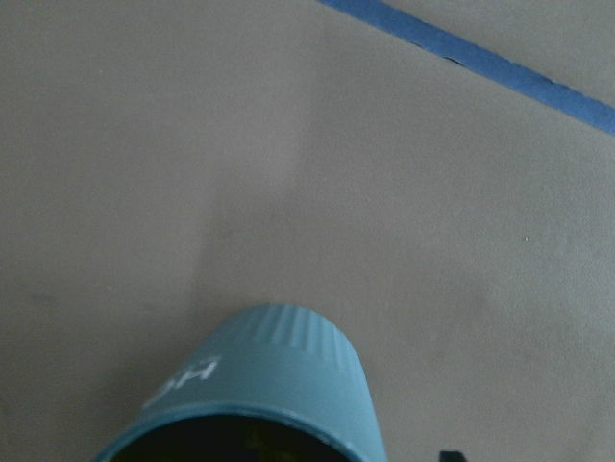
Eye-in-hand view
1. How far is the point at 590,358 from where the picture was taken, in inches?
The camera is 7.7 in from the point at 590,358.
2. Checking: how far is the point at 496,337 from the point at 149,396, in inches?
Roughly 6.2 in.
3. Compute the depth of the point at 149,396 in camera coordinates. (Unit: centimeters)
Depth: 20.2 cm.
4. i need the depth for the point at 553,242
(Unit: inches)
Around 7.5 in.
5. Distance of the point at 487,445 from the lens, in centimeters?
The point at 487,445 sits about 20.0 cm away.
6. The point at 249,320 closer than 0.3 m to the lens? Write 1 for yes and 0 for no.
1
